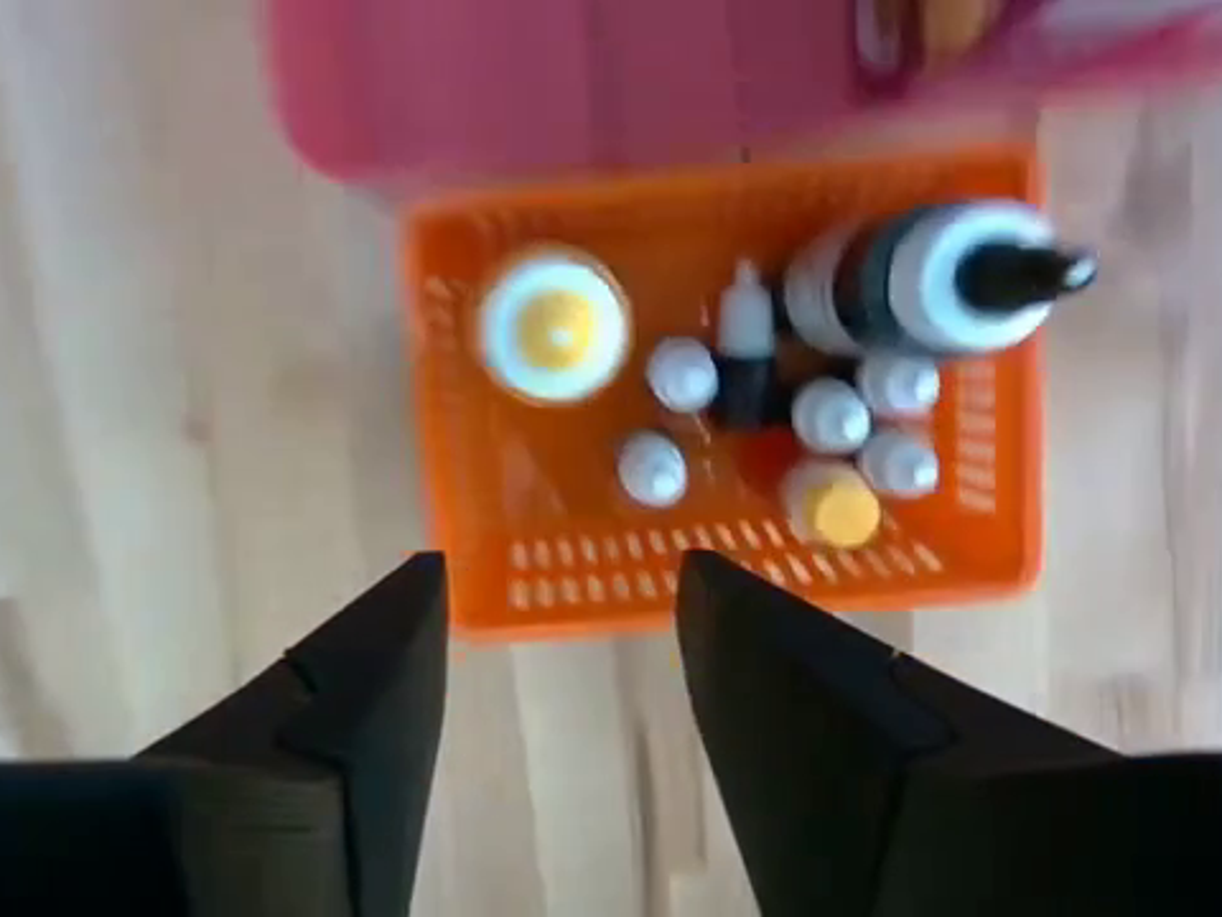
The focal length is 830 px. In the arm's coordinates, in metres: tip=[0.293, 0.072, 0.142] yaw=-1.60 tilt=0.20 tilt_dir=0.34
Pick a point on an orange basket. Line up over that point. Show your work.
Orange basket: at (566, 556)
Going straight down, the gripper lands at: (574, 430)
Gap right in the picture ~ -0.002 m
Gap up in the picture ~ -0.036 m
Picture right, in the arm's axes = (cos(yaw), sin(yaw)) = (cos(-1.60), sin(-1.60)) = (-0.029, -1.000)
Picture up, in the arm's axes = (-sin(yaw), cos(yaw)) = (1.000, -0.029)
Move = gap right * picture right + gap up * picture up = -0.002 * (-0.029, -1.000) + (-0.036) * (1.000, -0.029) = (-0.036, 0.003) m
Goal = tip + move = (0.293, 0.072) + (-0.036, 0.003) = (0.257, 0.075) m
Distance to move = sqrt((-0.036)**2 + 0.003**2) = 0.036 m
Lined up already (within 0.02 m)? 0.036 >= 0.02, so no
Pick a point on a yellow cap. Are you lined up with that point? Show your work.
Yellow cap: at (843, 505)
Going straight down, the gripper lands at: (574, 430)
Gap right in the picture ~ 0.066 m
Gap up in the picture ~ -0.011 m
Picture right, in the arm's axes = (cos(yaw), sin(yaw)) = (cos(-1.60), sin(-1.60)) = (-0.029, -1.000)
Picture up, in the arm's axes = (-sin(yaw), cos(yaw)) = (1.000, -0.029)
Move = gap right * picture right + gap up * picture up = 0.066 * (-0.029, -1.000) + (-0.011) * (1.000, -0.029) = (-0.013, -0.066) m
Goal = tip + move = (0.293, 0.072) + (-0.013, -0.066) = (0.280, 0.006) m
Distance to move = sqrt((-0.013)**2 + (-0.066)**2) = 0.067 m
Lined up (within 0.02 m)? 0.067 >= 0.02, so no
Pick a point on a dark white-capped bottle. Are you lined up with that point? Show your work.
Dark white-capped bottle: at (940, 281)
Going straight down, the gripper lands at: (574, 430)
Gap right in the picture ~ 0.070 m
Gap up in the picture ~ 0.043 m
Picture right, in the arm's axes = (cos(yaw), sin(yaw)) = (cos(-1.60), sin(-1.60)) = (-0.029, -1.000)
Picture up, in the arm's axes = (-sin(yaw), cos(yaw)) = (1.000, -0.029)
Move = gap right * picture right + gap up * picture up = 0.070 * (-0.029, -1.000) + 0.043 * (1.000, -0.029) = (0.041, -0.071) m
Goal = tip + move = (0.293, 0.072) + (0.041, -0.071) = (0.334, 0.001) m
Distance to move = sqrt(0.041**2 + (-0.071)**2) = 0.082 m
Lined up (within 0.02 m)? 0.082 >= 0.02, so no
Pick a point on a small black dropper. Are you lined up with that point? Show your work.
Small black dropper: at (1011, 276)
Going straight down, the gripper lands at: (574, 430)
Gap right in the picture ~ 0.080 m
Gap up in the picture ~ 0.043 m
Picture right, in the arm's axes = (cos(yaw), sin(yaw)) = (cos(-1.60), sin(-1.60)) = (-0.029, -1.000)
Picture up, in the arm's axes = (-sin(yaw), cos(yaw)) = (1.000, -0.029)
Move = gap right * picture right + gap up * picture up = 0.080 * (-0.029, -1.000) + 0.043 * (1.000, -0.029) = (0.041, -0.081) m
Goal = tip + move = (0.293, 0.072) + (0.041, -0.081) = (0.334, -0.009) m
Distance to move = sqrt(0.041**2 + (-0.081)**2) = 0.091 m
Lined up (within 0.02 m)? 0.091 >= 0.02, so no
